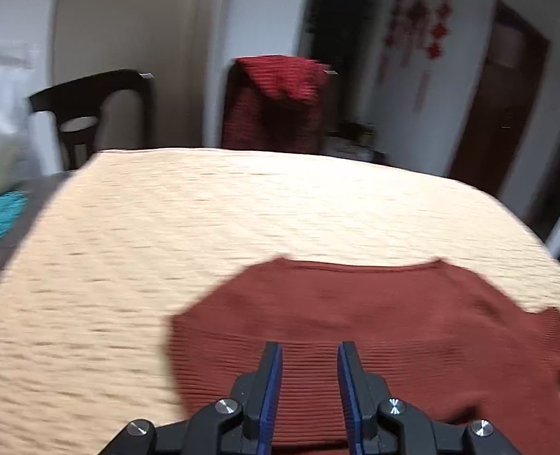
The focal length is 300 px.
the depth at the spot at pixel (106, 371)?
approx. 0.180 meters
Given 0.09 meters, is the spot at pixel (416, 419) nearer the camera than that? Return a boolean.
true
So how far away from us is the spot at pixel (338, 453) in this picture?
approx. 0.142 meters
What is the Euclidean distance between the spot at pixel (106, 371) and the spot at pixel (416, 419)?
approx. 0.218 meters
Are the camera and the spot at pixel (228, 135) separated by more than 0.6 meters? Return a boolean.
true
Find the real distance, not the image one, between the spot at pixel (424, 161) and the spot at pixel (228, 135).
approx. 2.032 meters
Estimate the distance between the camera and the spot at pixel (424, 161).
approx. 2.391 meters
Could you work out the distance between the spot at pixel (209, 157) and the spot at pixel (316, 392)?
approx. 0.451 meters
